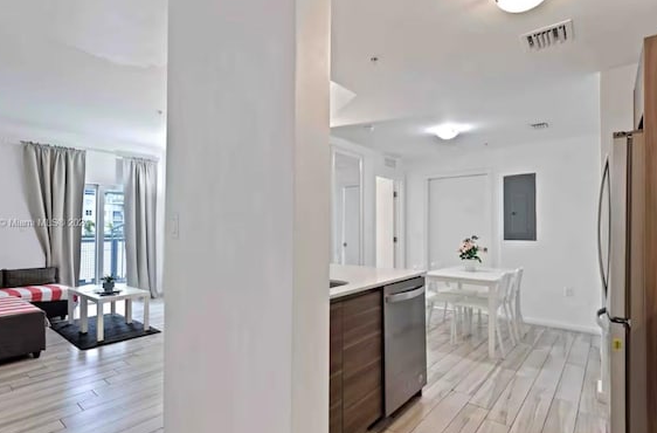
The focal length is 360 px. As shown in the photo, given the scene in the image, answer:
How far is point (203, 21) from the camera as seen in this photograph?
144 cm

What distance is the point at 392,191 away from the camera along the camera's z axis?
587 centimetres

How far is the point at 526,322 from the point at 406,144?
279 cm

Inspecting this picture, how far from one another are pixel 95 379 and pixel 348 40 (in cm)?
306

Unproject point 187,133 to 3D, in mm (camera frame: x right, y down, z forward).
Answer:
(-591, -344, 1504)

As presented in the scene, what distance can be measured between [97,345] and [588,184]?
18.7 feet

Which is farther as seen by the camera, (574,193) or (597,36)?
(574,193)

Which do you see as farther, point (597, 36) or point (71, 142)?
point (71, 142)

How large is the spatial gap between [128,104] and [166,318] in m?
2.98

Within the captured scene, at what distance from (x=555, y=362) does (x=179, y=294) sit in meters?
3.32

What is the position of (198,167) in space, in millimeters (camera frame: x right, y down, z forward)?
(-523, -193, 1435)

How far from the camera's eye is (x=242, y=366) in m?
1.23

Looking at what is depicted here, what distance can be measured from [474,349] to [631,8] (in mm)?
2869

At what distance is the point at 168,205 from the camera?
160 centimetres

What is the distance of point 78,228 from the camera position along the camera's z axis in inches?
195

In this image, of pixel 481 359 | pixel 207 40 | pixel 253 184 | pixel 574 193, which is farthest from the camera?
pixel 574 193

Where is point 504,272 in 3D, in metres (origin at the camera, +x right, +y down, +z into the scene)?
(1.87, 0.59, 3.88)

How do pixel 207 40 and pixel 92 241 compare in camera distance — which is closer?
pixel 207 40

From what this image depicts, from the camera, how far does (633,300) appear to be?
177 centimetres

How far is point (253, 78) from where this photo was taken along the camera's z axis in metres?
1.22

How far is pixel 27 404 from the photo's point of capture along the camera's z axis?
2317 mm

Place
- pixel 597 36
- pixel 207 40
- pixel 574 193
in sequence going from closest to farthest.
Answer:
1. pixel 207 40
2. pixel 597 36
3. pixel 574 193

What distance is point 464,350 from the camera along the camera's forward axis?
11.5 ft
